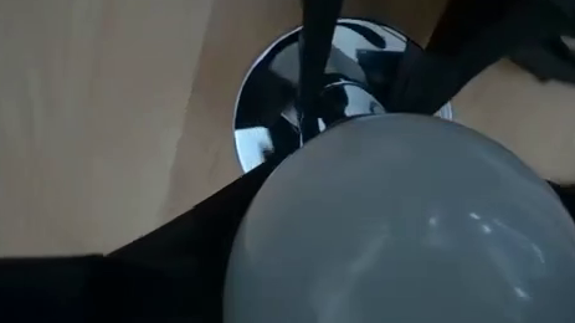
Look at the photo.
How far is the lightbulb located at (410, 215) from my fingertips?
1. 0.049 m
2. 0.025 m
1.
